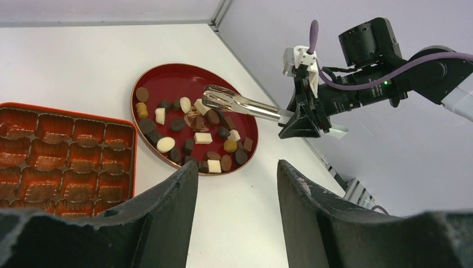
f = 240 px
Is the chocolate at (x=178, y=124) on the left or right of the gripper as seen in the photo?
Left
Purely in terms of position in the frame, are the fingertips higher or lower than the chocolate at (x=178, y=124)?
Lower
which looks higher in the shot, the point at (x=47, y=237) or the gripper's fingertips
The gripper's fingertips
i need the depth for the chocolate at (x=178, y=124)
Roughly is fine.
50 centimeters
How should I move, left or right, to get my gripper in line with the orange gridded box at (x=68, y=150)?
Left
